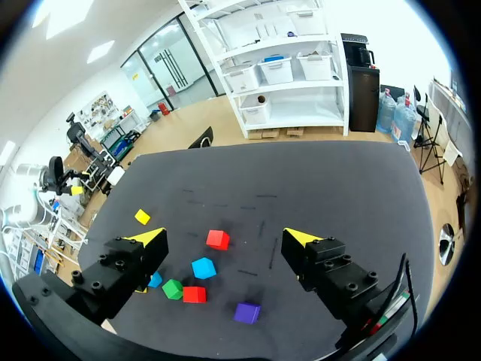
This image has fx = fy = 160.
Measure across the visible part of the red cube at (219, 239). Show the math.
True size ≈ 3.9 cm
Endpoints: (207, 237), (228, 241)
Size in pixels = √((228 - 207)² + (241 - 237)²) = 21 px
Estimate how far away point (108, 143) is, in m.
3.434
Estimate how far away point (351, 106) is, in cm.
107.6
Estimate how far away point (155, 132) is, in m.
3.421
